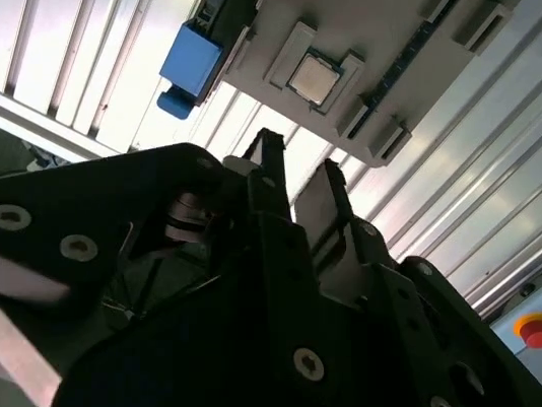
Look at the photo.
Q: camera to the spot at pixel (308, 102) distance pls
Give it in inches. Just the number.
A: 13.3
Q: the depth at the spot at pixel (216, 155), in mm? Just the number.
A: 387
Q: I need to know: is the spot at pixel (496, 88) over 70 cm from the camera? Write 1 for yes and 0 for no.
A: 0
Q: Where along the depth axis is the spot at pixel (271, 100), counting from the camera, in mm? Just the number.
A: 346
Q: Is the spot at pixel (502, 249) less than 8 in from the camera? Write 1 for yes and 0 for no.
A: 0
